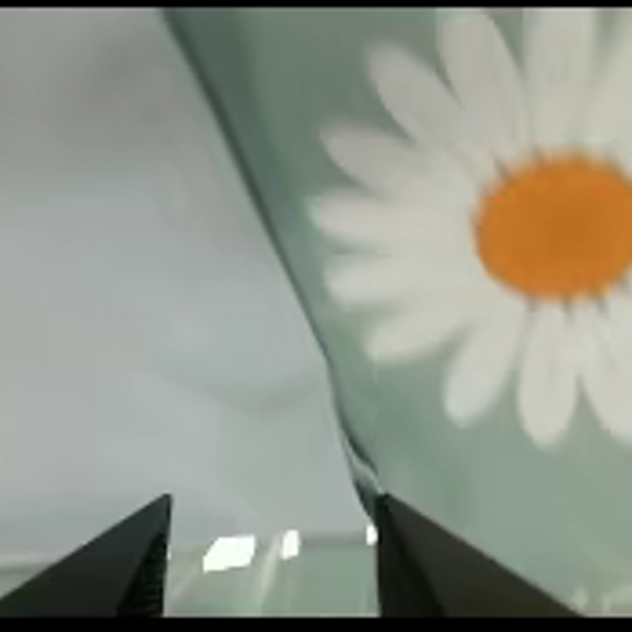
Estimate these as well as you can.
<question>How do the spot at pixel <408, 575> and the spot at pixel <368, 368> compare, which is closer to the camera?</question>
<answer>For the spot at pixel <408, 575> versus the spot at pixel <368, 368>, closer to the camera is the spot at pixel <408, 575>.</answer>
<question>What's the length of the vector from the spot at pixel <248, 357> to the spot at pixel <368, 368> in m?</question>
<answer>In the real scene, the spot at pixel <248, 357> and the spot at pixel <368, 368> are separated by 0.038 metres, point to point.</answer>
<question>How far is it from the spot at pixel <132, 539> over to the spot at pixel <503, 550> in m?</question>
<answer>From the spot at pixel <132, 539> to the spot at pixel <503, 550> it is 0.138 metres.</answer>
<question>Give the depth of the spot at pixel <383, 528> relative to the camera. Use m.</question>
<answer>The spot at pixel <383, 528> appears at a camera distance of 0.184 metres.</answer>
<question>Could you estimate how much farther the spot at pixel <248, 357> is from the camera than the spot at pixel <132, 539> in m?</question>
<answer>Relative to the spot at pixel <132, 539>, the spot at pixel <248, 357> is further back by 0.094 metres.</answer>
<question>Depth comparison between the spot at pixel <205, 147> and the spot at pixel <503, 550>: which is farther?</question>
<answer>Seen from the camera, of the spot at pixel <205, 147> and the spot at pixel <503, 550> the further one is the spot at pixel <503, 550>.</answer>
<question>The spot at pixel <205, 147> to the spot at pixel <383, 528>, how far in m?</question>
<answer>The direct distance between the spot at pixel <205, 147> and the spot at pixel <383, 528> works out to 0.110 metres.</answer>
